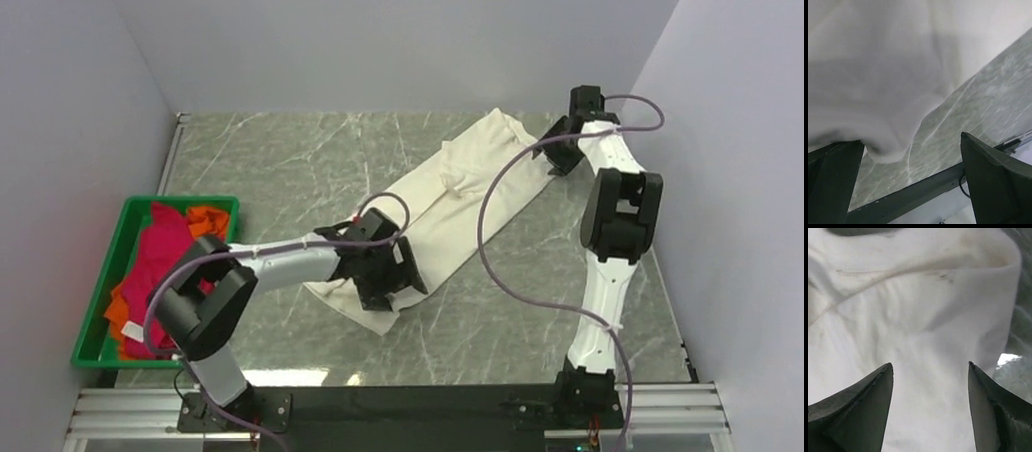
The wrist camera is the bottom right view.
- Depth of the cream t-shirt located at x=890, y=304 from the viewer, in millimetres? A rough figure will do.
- 176 mm
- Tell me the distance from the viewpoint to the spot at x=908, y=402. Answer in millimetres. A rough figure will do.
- 206 mm
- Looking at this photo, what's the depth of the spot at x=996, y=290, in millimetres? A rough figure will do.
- 137 mm
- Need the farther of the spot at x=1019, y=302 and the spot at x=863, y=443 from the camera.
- the spot at x=1019, y=302
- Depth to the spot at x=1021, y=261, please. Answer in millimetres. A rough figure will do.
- 123 mm
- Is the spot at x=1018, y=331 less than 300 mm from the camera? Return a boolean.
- true
